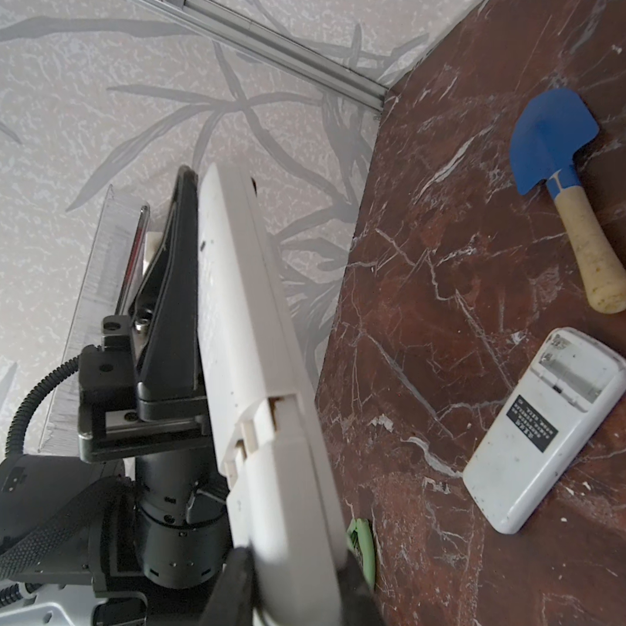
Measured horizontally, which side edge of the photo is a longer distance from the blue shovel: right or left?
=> left
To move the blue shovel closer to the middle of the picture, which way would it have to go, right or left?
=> left
